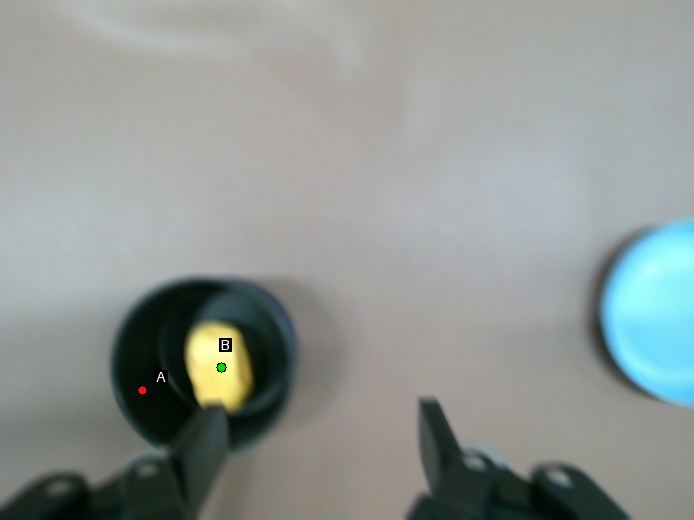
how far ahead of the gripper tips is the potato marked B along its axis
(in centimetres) 24.4cm
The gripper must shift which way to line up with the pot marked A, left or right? Left
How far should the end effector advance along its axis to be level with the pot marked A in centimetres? 24.5cm
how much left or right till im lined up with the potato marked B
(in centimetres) Left by 11.4cm
